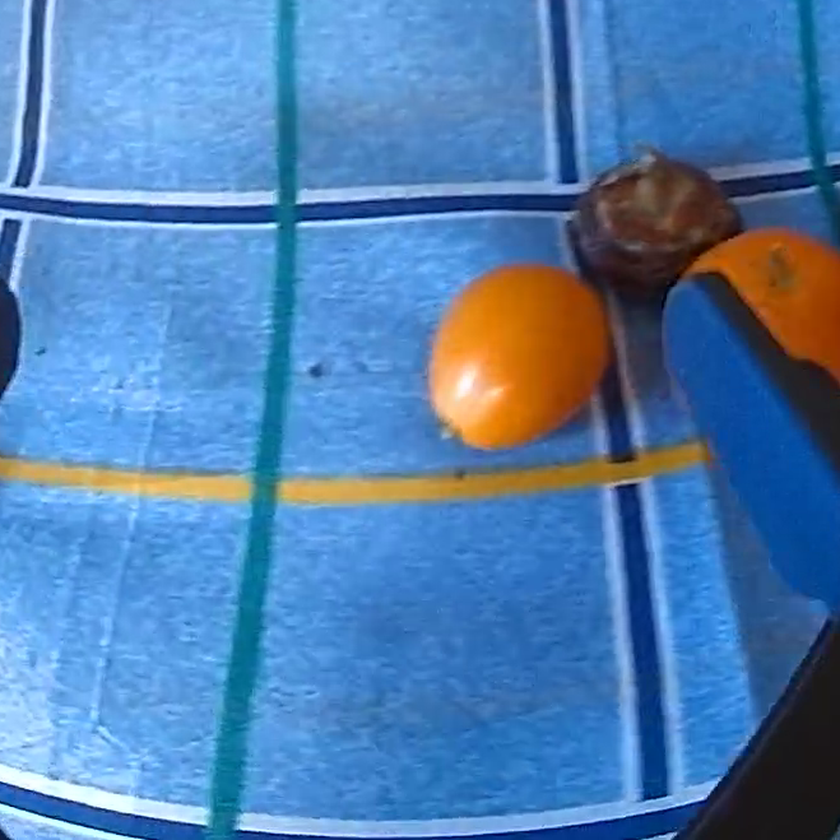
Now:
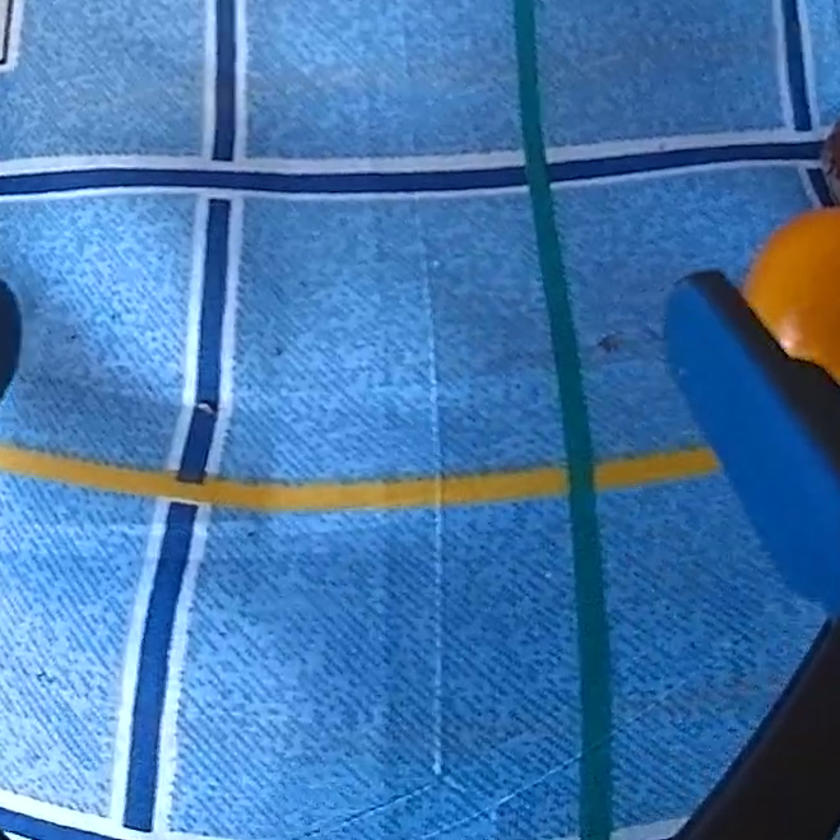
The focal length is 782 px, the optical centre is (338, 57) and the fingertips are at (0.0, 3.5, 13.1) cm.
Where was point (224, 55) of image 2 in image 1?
[32, 95]
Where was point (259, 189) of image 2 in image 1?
[46, 213]
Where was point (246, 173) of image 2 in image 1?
[37, 199]
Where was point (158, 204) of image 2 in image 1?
out of view
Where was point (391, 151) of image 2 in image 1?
[160, 185]
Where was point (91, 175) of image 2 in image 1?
out of view
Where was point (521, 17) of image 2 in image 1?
[284, 67]
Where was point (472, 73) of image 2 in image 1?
[236, 118]
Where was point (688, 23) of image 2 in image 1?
[448, 76]
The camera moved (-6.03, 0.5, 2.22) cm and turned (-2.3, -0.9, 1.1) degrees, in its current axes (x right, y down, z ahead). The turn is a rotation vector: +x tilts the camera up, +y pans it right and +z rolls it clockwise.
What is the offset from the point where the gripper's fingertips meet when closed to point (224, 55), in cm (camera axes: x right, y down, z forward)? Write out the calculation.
Same point in image 1: (32, 95)
Lens distortion: too large to triangulate
Estimated depth ≈ 20.7 cm
Right of the camera = (x - centre x) * depth / focal length = (224 - 338) * 20.7 / 782 = -3.0 cm
Down from the camera = (y - centre y) * depth / focal length = (55 - 57) * 20.7 / 782 = -0.1 cm
Offset = (right, down, depth) - fingertips = (-3.0, -0.1, 20.7) - (0.0, 3.5, 13.1) = (-3.0, -3.6, 7.6) cm
Is that point where the fingertips would close? no
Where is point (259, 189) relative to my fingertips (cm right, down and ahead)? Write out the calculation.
Same point in image 1: (46, 213)
Lens distortion: too large to triangulate
Estimated depth ≈ 19.1 cm
Right of the camera = (x - centre x) * depth / focal length = (259 - 338) * 19.1 / 782 = -1.9 cm
Down from the camera = (y - centre y) * depth / focal length = (189 - 57) * 19.1 / 782 = 3.2 cm
Offset = (right, down, depth) - fingertips = (-1.9, 3.2, 19.1) - (0.0, 3.5, 13.1) = (-1.9, -0.3, 6.0) cm
Is that point where the fingertips would close? no
